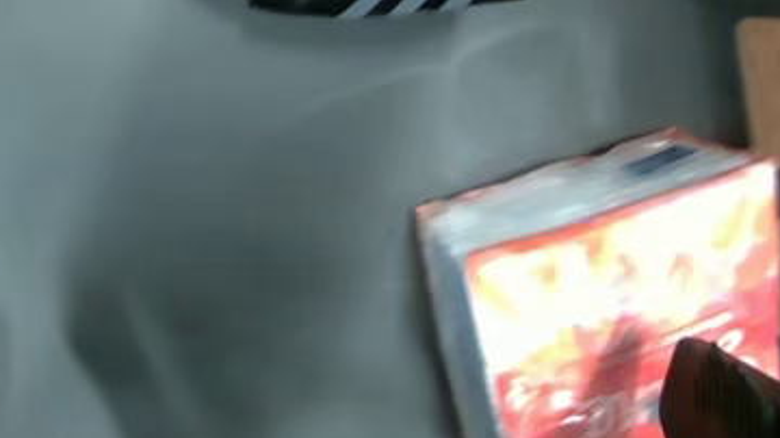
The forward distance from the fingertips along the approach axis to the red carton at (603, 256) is 0.7 inches.
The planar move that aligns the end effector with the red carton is 1.8 inches right and 0.3 inches up.
